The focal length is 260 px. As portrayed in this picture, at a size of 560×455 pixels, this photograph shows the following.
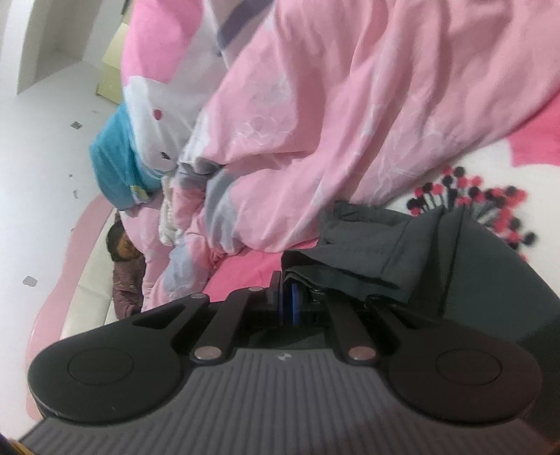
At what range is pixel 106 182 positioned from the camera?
1.917 ft

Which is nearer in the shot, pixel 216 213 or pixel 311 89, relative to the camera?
pixel 311 89

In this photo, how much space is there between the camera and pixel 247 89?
0.950ft

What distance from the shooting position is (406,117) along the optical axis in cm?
18.4

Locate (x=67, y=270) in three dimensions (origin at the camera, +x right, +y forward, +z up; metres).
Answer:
(-1.058, 0.934, -0.249)

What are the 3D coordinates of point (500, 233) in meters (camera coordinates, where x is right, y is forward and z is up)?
(0.140, 0.130, -0.010)

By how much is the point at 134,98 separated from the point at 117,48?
152.8 cm

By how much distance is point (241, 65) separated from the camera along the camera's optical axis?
0.285m

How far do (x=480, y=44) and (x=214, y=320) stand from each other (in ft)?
0.798

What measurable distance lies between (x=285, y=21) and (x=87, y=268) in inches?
50.48

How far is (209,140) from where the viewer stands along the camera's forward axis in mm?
356

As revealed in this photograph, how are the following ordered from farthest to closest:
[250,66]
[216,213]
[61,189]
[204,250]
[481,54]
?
1. [61,189]
2. [204,250]
3. [216,213]
4. [250,66]
5. [481,54]

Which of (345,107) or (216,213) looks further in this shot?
(216,213)

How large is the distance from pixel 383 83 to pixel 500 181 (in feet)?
0.385

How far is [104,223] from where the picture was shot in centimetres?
116.3

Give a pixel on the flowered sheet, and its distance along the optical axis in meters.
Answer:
(490,168), 0.150 meters

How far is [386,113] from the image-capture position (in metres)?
0.193

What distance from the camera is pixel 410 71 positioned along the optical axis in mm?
167

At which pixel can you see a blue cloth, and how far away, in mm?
[119, 168], 559 mm
